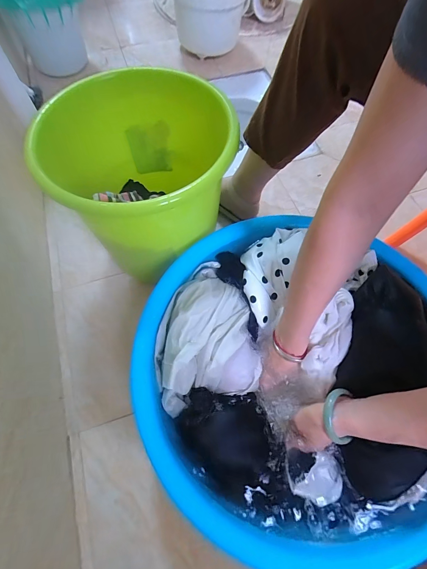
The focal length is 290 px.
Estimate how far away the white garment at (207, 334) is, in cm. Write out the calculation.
Edges: (212, 269), (172, 417)
True size: about 22.6 cm
Size in the image = sqrt((212 - 172)^2 + (417 - 269)^2) = 153 px
Distance = focal length * true size / size in the image = 290 * 22.6 / 153 = 42.8 cm
